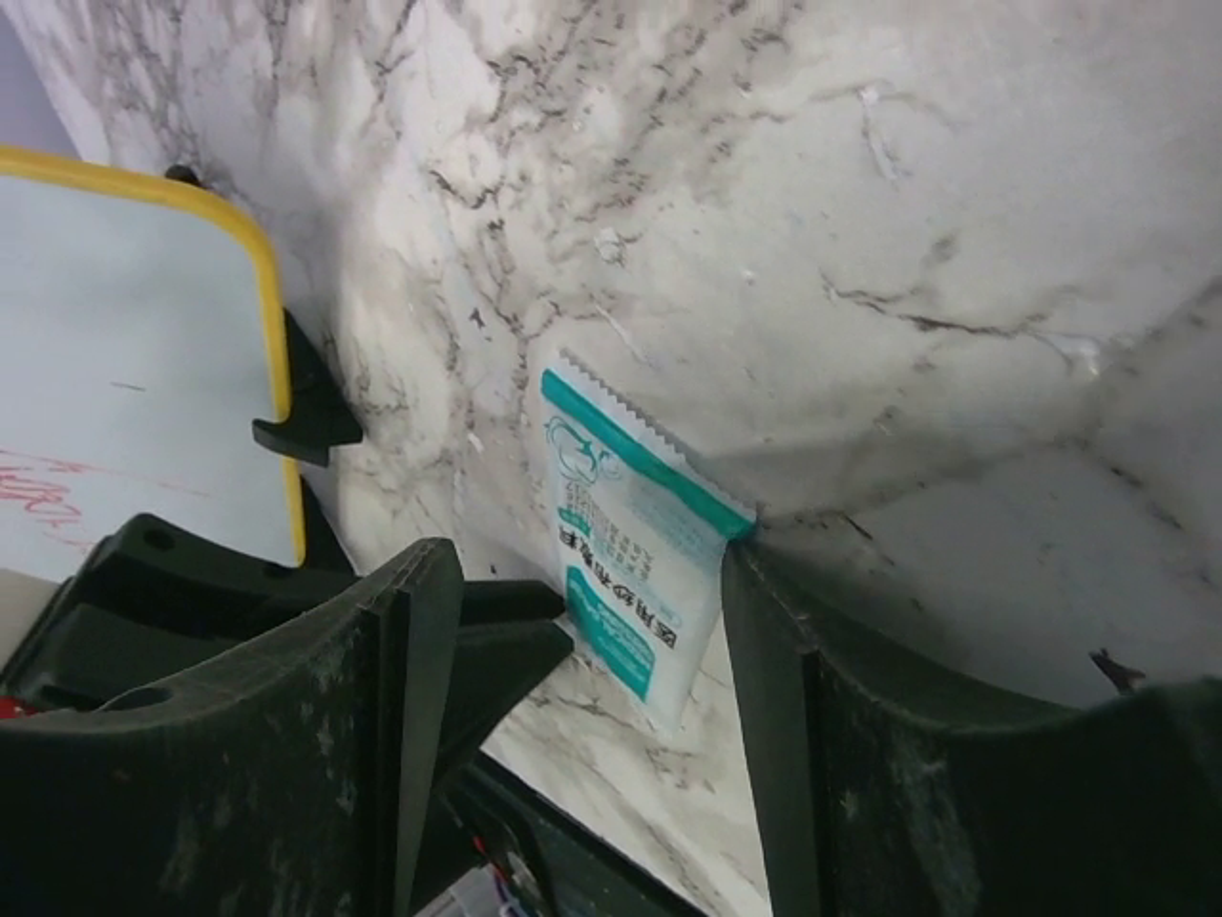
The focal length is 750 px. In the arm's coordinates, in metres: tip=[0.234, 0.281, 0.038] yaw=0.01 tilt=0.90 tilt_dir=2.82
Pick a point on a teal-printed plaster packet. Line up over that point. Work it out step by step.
Teal-printed plaster packet: at (642, 530)
Spot straight below the gripper: (671, 514)
Error right in the picture ≈ -0.009 m
Error up in the picture ≈ -0.010 m
Picture right, in the arm's axes = (cos(yaw), sin(yaw)) = (cos(0.01), sin(0.01)) = (1.000, 0.010)
Picture up, in the arm's axes = (-sin(yaw), cos(yaw)) = (-0.010, 1.000)
Move = error right × picture right + error up × picture up = -0.009 × (1.000, 0.010) + (-0.010) × (-0.010, 1.000) = (-0.009, -0.010) m
Goal = tip + move = (0.234, 0.281) + (-0.009, -0.010) = (0.225, 0.271) m
Distance to move = √((-0.009)² + (-0.010)²) = 0.013 m
Already lined up (within 0.02 m)? 0.013 < 0.02, so yes
